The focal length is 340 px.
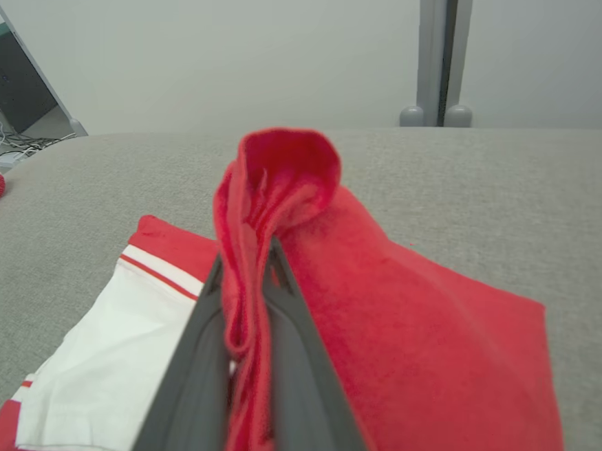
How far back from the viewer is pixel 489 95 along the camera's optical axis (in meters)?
0.549

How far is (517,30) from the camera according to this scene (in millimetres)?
479

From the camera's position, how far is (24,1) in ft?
2.281

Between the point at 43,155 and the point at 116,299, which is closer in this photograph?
the point at 116,299

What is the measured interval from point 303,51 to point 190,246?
485 millimetres

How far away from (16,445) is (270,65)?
0.639 m

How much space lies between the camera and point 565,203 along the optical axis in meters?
0.232

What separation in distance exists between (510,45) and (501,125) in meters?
0.123

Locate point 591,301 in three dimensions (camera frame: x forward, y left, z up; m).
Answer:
(0.179, -0.142, -0.037)

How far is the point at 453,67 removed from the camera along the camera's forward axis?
537mm

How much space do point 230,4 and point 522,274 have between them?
0.607 metres

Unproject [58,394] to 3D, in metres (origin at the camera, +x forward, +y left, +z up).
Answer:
(0.159, 0.128, -0.091)

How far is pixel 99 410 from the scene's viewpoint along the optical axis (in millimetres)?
152

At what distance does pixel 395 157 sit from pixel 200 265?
0.191m

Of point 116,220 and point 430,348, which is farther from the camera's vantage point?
point 116,220

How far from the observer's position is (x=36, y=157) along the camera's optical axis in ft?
1.649

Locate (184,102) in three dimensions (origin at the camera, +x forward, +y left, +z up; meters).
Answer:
(0.755, 0.276, 0.292)

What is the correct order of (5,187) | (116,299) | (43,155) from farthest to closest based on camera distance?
(43,155) → (5,187) → (116,299)

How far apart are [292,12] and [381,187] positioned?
430mm

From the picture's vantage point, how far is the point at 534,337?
0.166 metres

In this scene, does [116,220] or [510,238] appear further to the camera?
[116,220]

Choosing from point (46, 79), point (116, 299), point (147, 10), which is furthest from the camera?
point (46, 79)

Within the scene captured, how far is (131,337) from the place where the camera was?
18.2 cm
